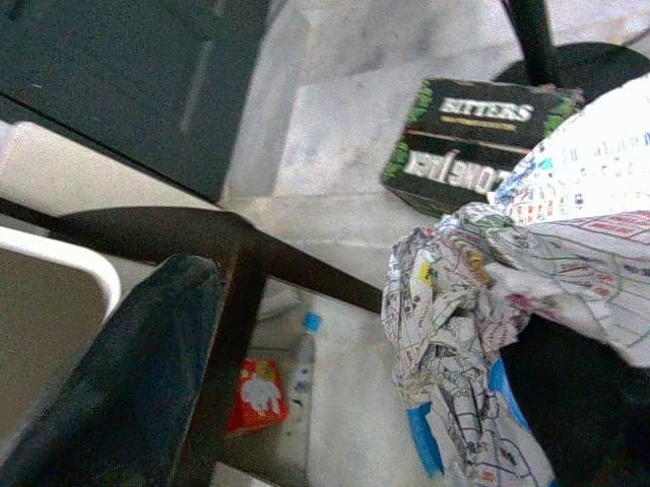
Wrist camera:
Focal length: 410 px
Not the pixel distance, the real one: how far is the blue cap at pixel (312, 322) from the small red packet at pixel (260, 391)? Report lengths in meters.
About 0.150m.
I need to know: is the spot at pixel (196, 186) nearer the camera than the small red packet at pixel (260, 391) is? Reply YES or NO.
NO.
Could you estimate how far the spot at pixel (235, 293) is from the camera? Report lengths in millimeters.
About 361mm.
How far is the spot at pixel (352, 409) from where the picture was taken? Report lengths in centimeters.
About 69.8cm.
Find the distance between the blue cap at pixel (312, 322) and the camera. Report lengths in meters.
About 0.765m.
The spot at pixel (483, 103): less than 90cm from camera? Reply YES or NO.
YES.
